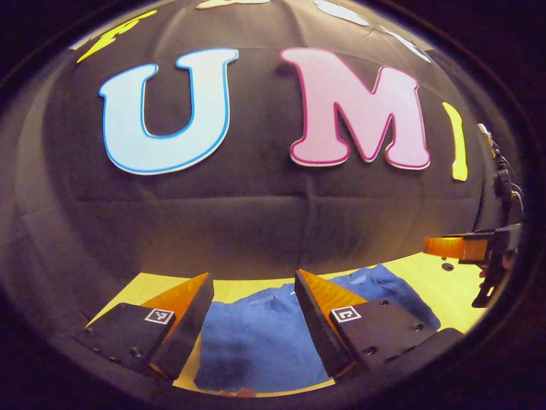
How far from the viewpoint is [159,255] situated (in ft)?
1.236

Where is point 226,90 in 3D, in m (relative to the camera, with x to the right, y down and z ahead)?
(-0.077, -0.239, 0.262)

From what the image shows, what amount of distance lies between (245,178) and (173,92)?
0.250 meters

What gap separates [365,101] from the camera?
10.75 inches

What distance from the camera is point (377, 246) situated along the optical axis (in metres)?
0.420

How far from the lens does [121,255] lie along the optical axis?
0.364m

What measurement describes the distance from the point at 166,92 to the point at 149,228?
0.343 m

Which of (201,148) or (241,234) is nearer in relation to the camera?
(201,148)

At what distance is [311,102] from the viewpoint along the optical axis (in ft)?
0.912

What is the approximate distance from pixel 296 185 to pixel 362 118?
0.683ft

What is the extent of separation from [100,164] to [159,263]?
332 mm

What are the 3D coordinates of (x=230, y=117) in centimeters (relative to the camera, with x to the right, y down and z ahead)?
(-7.1, -17.7, 28.3)

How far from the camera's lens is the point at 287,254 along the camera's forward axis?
0.403 meters

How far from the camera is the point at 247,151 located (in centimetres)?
31.0

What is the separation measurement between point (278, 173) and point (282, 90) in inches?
7.22

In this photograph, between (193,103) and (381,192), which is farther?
(381,192)

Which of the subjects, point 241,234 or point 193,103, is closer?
point 193,103

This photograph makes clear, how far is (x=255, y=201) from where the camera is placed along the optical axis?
0.347 meters

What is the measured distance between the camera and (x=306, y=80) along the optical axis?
25.9 centimetres

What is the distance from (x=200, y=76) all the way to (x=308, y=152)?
10.57 inches

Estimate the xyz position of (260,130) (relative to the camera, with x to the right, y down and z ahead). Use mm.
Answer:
(-19, -151, 297)
